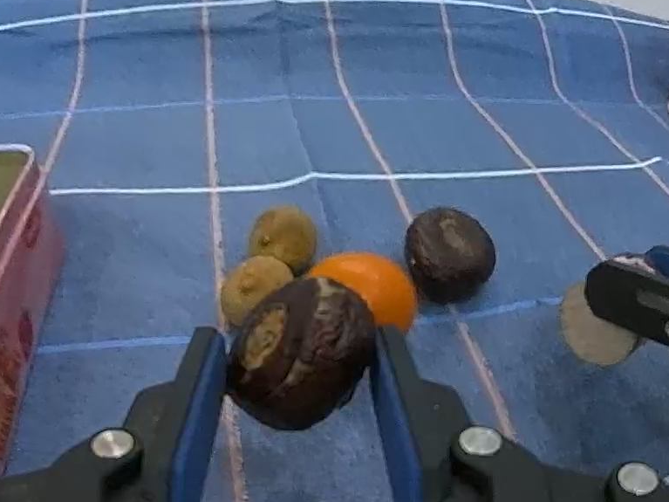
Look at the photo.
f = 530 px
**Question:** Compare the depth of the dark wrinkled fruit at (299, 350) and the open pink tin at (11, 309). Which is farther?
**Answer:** The open pink tin is the farther one.

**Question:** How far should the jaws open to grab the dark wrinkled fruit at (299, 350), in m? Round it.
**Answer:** 0.03m or so.

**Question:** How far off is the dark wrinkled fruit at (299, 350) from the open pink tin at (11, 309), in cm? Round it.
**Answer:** ~11cm

